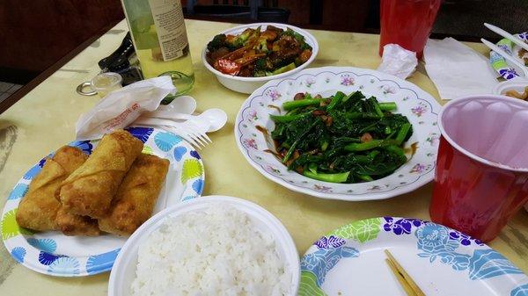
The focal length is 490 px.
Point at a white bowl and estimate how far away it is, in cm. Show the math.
Pixel: (259, 81)
Edge pixels: (216, 76), (315, 39)
Apparent size = √((315 − 216)² + (76 − 39)²) = 106 px
Real size ≈ 15.4 cm
Depth = focal length × real size ÷ apparent size = 490 × 15.4 ÷ 106 = 71.2 cm
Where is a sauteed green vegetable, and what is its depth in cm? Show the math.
Pixel: (341, 137)
Edge pixels: (272, 132), (406, 140)
Apparent size = √((406 − 272)² + (140 − 132)²) = 134 px
Real size ≈ 16.7 cm
Depth = focal length × real size ÷ apparent size = 490 × 16.7 ÷ 134 = 61.1 cm
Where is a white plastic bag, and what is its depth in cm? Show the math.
Pixel: (123, 107)
Edge pixels: (76, 133), (172, 80)
Apparent size = √((172 − 76)² + (133 − 80)²) = 110 px
Real size ≈ 14.5 cm
Depth = focal length × real size ÷ apparent size = 490 × 14.5 ÷ 110 = 64.6 cm
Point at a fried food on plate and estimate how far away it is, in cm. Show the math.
Pixel: (100, 175)
Edge pixels: (71, 212), (131, 135)
Apparent size = √((131 − 71)² + (212 − 135)²) = 98 px
Real size ≈ 10.6 cm
Depth = focal length × real size ÷ apparent size = 490 × 10.6 ÷ 98 = 53.0 cm
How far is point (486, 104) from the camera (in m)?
0.486
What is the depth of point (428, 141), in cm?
58.3
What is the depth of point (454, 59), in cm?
74.8
